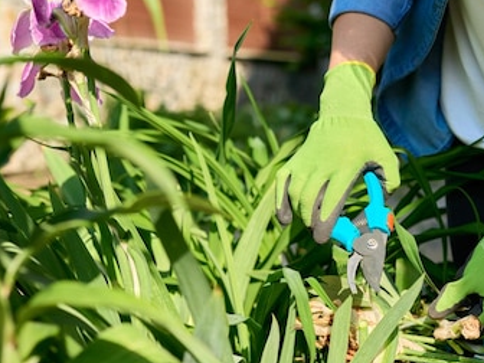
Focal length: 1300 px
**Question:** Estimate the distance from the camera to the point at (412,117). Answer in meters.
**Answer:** Somewhere near 1.7 m.

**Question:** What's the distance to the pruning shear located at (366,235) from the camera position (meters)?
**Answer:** 1.4 m from the camera.

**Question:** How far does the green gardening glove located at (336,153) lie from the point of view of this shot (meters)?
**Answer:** Its depth is about 1.5 m.

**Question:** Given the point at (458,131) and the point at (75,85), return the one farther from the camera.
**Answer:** That's the point at (458,131).

